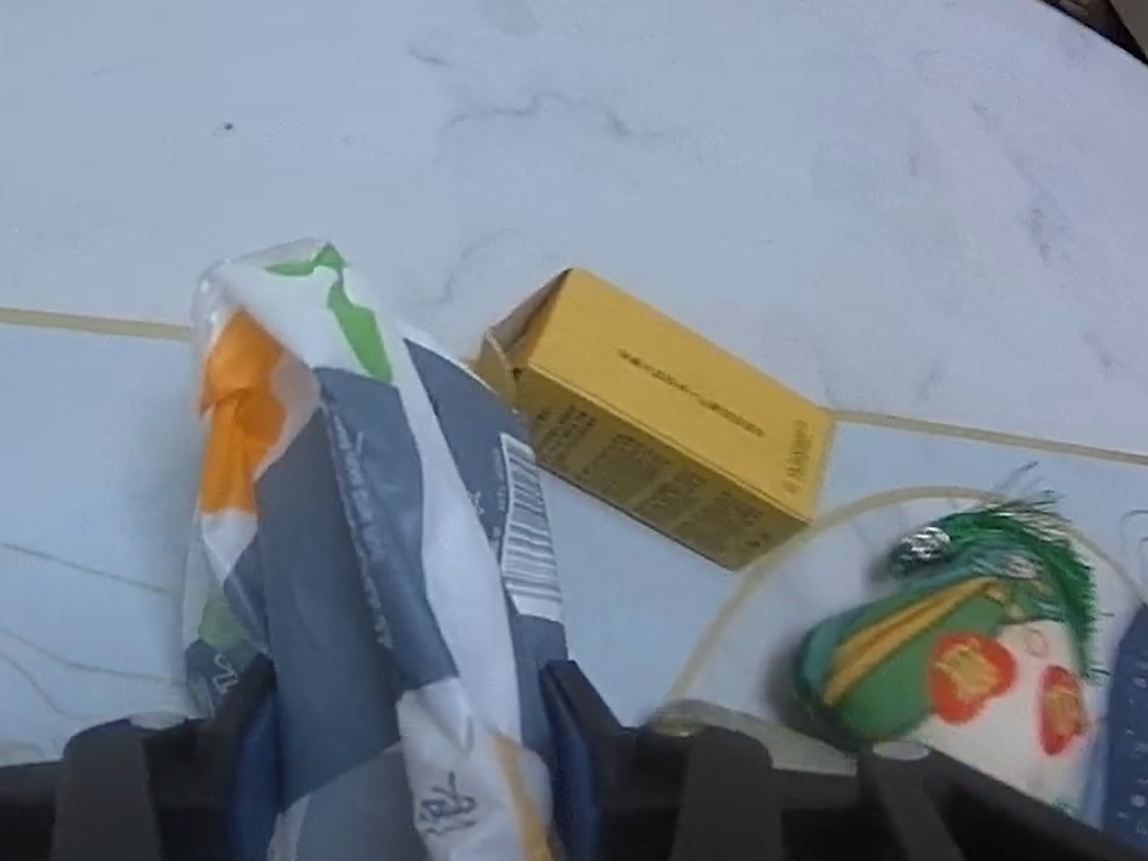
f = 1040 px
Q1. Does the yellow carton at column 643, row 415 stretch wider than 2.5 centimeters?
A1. yep

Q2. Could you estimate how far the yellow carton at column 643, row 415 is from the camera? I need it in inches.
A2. 8.1 inches

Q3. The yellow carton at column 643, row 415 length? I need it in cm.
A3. 7.7 centimeters

